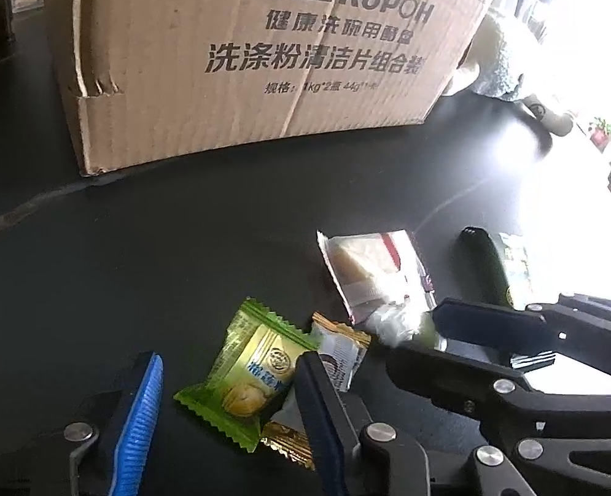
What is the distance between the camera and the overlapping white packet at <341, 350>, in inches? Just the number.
5.5

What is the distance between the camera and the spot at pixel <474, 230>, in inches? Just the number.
8.6

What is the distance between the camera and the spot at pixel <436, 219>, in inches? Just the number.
8.5

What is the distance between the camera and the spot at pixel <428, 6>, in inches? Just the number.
6.3

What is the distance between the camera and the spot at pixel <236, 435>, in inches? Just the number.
4.2

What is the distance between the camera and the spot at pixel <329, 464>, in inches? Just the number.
3.1

